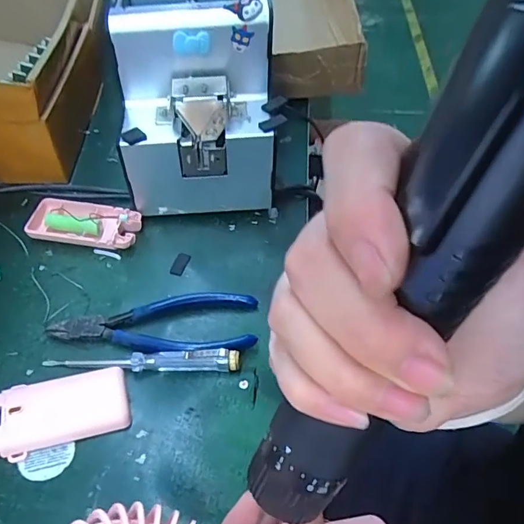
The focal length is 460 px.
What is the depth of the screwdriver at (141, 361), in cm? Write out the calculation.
Opposite edges: (44, 361), (241, 360)
Physical size across the view ≈ 13.8 cm
Apparent size = √((241 − 44)² + (361 − 360)²) = 197 px
Distance = focal length × physical size ÷ apparent size = 460 × 13.8 ÷ 197 = 32.2 cm
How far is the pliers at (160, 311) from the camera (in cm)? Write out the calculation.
Opposite edges: (60, 340), (253, 334)
Physical size across the view ≈ 14.6 cm
Apparent size = √((253 − 60)² + (340 − 334)²) = 193 px
Distance = focal length × physical size ÷ apparent size = 460 × 14.6 ÷ 193 = 34.8 cm
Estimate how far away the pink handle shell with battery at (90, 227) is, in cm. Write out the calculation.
Opposite edges: (30, 216), (139, 232)
Physical size across the view ≈ 9.7 cm
Apparent size = √((139 − 30)² + (232 − 216)²) = 110 px
Distance = focal length × physical size ÷ apparent size = 460 × 9.7 ÷ 110 = 40.6 cm
